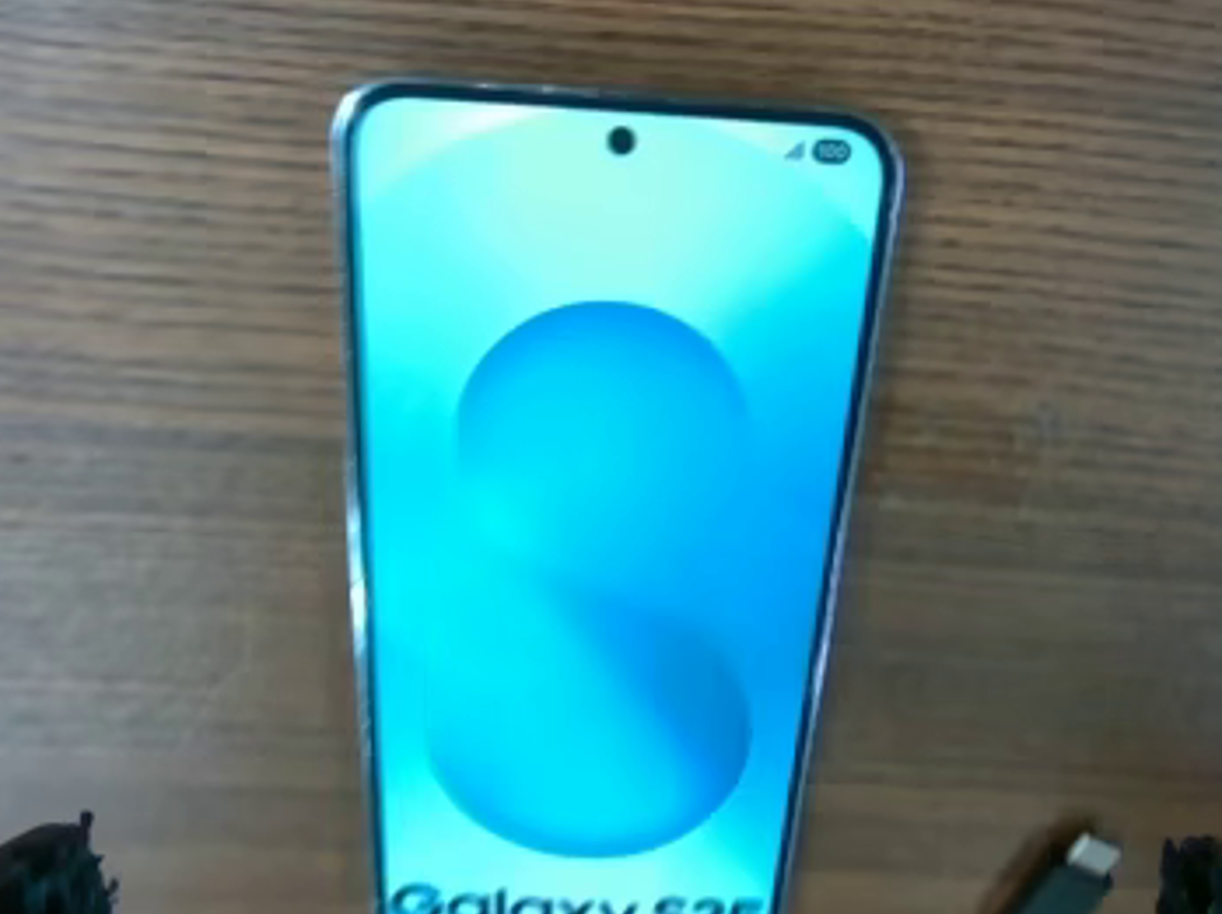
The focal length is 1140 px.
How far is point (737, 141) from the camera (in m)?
0.140
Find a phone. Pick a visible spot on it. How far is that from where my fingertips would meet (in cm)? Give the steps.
Where the fingertips would meet: pixel (646, 896), depth ≈ 9.5 cm
Phone: pixel (621, 246), depth ≈ 14.5 cm
Ahead = object depth − fingertip depth = 14.5 − 9.5 = 5.0 cm
Right of the fingertips ≈ -0.4 cm
Down from the fingertips ≈ -6.5 cm
Total distance = √(ahead² + right² + down²) = √(5.0² + (-0.4)² + (-6.5)²) = 8.2 cm
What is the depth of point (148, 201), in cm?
15.0
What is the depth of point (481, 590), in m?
0.167
